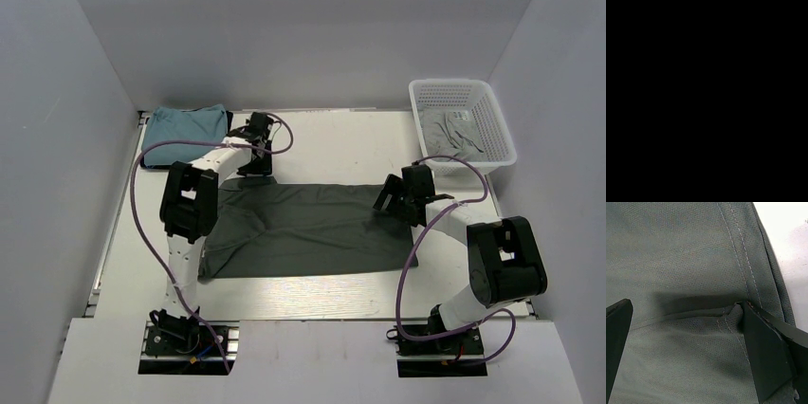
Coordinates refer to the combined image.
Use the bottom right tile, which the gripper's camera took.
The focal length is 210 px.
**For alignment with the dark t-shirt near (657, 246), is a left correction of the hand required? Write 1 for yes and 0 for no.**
1

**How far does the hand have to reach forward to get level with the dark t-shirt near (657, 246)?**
About 3.6 cm

